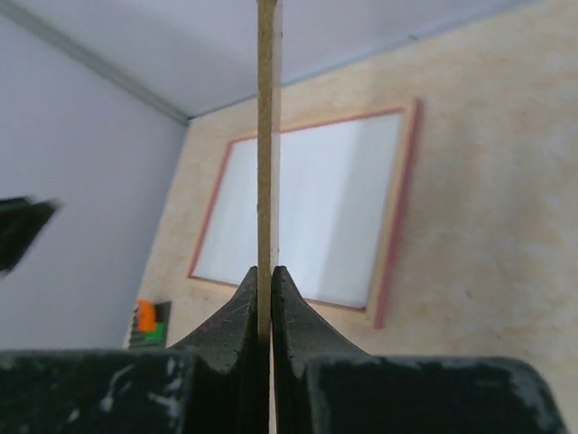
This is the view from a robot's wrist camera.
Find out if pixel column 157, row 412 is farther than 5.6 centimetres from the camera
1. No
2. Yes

1

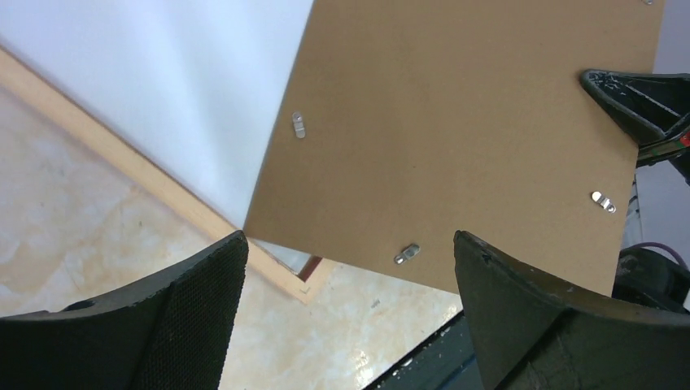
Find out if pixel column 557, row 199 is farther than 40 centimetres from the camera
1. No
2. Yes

1

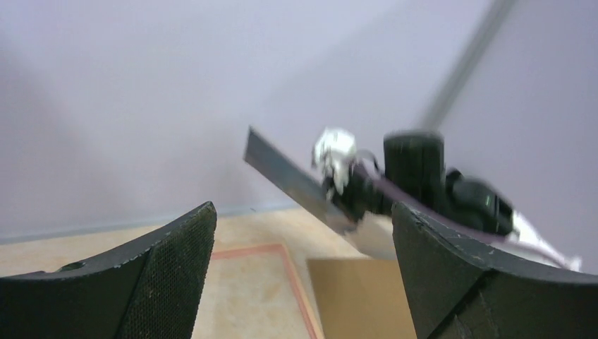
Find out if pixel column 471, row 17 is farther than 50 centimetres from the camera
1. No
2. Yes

2

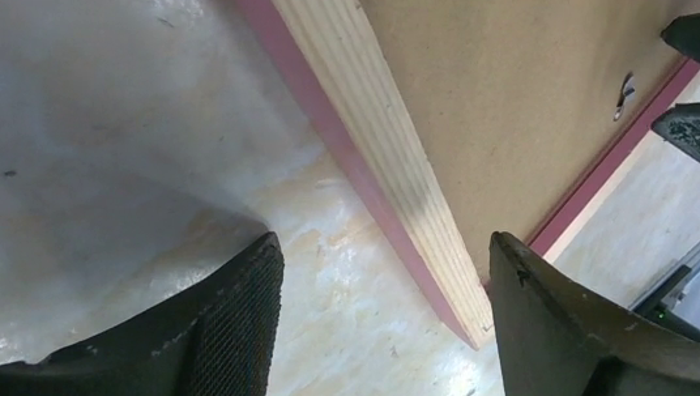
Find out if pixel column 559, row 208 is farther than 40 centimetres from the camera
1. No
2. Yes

1

